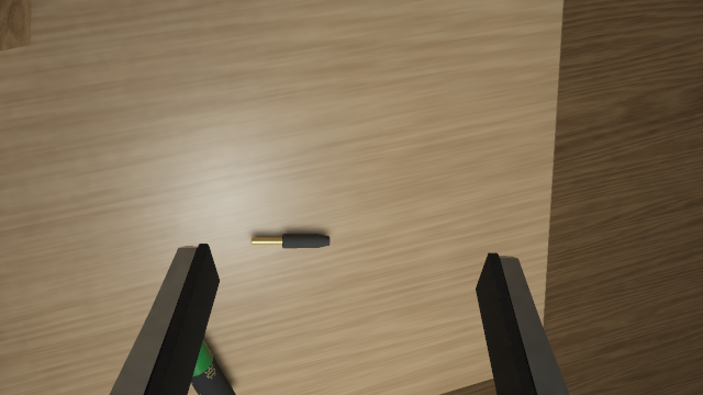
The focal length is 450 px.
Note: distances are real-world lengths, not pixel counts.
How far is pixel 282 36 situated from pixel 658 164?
120.7 cm

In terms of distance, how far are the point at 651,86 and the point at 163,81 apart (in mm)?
1144

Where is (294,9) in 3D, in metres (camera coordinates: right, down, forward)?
(-0.027, -0.091, 0.218)

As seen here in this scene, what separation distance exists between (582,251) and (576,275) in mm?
74

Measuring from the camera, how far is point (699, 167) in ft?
3.816

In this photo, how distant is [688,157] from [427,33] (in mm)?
1213

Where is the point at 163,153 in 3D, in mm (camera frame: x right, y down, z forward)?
(-95, -23, 230)

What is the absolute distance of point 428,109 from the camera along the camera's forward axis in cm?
25.4

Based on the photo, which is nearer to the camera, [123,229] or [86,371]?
[123,229]

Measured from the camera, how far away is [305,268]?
27.5 centimetres

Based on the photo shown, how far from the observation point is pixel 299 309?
0.286m

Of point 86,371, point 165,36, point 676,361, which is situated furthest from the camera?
point 676,361

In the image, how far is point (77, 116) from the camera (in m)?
0.214

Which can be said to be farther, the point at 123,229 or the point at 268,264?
the point at 268,264

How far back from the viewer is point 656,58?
1.009 m

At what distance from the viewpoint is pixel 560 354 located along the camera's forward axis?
52.01 inches

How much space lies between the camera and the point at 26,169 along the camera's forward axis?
218 millimetres
